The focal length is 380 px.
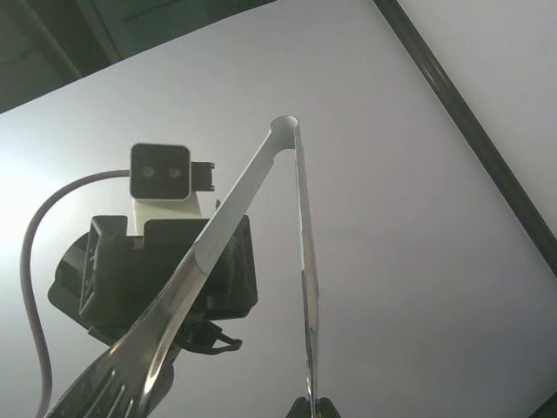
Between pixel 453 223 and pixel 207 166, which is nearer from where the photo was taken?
pixel 207 166

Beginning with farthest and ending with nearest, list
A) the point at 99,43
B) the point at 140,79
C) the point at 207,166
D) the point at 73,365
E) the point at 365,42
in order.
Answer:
the point at 99,43, the point at 365,42, the point at 140,79, the point at 73,365, the point at 207,166

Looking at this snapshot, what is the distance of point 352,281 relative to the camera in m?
0.70

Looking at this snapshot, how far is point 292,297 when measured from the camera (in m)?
0.68

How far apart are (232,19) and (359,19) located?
272 mm

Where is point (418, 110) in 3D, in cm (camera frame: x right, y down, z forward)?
(29.8, -21.0, 78.1)

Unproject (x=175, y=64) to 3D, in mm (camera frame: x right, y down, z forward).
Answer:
(-198, -280, 744)

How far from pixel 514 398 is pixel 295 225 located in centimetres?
53.4

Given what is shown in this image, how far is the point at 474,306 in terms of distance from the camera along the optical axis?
710 mm

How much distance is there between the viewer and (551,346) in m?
0.71

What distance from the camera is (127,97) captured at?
2.364 ft

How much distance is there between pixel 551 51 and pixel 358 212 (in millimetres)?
408

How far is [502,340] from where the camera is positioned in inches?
27.59

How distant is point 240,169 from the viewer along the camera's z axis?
712 mm

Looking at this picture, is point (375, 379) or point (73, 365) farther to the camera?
point (375, 379)

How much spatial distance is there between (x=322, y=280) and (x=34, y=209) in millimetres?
507

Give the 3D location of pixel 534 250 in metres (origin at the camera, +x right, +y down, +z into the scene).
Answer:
(0.536, 0.087, 0.745)

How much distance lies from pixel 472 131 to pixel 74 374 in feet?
2.81

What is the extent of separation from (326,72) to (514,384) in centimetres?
72.0

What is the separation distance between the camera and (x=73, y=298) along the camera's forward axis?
0.31 meters

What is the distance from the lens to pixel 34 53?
1636mm

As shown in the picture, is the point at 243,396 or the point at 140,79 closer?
the point at 243,396

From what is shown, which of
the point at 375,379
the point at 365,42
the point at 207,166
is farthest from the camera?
the point at 365,42
